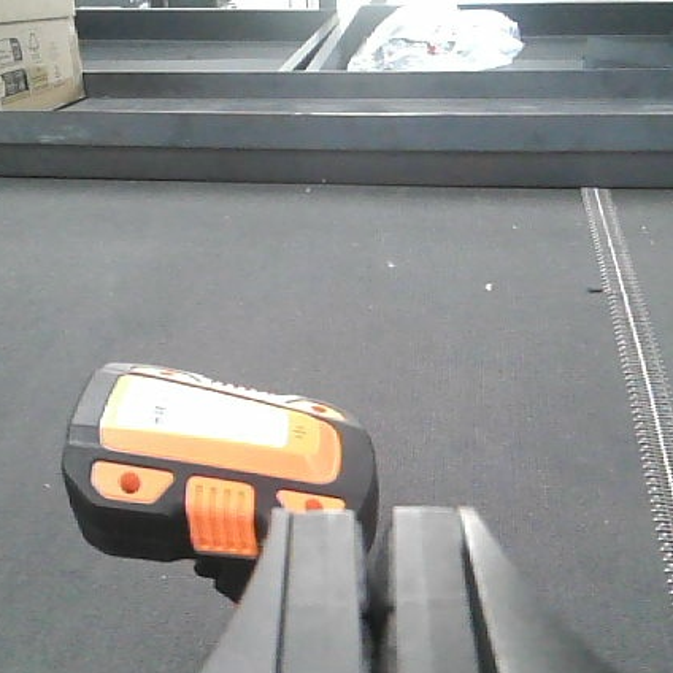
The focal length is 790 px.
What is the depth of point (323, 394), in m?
0.561
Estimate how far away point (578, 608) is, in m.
0.407
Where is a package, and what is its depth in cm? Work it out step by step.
Pixel: (426, 35)
Edges: (370, 36), (518, 36)
Span in the image = 518 - 370 = 148 px
Real span: about 28.6 cm
Distance = focal length * real span / span in the image = 790 * 28.6 / 148 = 152.7 cm
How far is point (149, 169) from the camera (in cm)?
88.5
